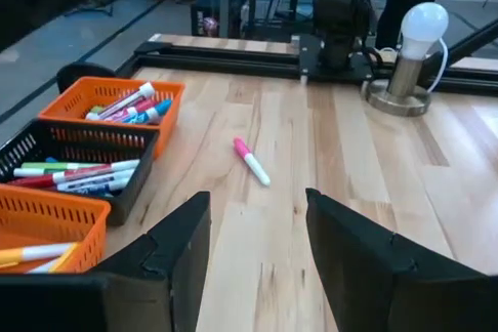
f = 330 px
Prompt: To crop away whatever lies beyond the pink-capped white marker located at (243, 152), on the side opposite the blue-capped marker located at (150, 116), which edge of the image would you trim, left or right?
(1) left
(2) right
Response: 2

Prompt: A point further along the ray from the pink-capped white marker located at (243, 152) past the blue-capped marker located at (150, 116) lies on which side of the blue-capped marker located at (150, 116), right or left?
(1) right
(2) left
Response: 2

